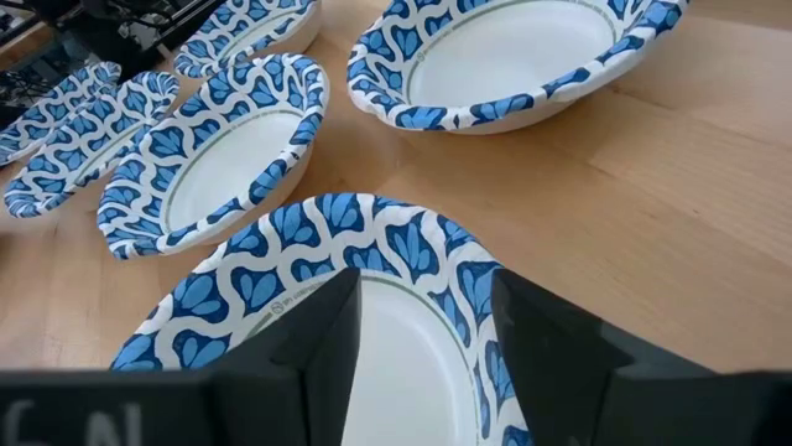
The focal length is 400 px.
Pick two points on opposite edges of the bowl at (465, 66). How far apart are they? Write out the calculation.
Physical size ~ 15.7 cm
Opposite edges: (348, 66), (631, 66)
Size in the image = 631 - 348 = 283 px
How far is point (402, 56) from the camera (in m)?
0.283
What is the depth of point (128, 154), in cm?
29.4
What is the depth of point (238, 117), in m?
0.321
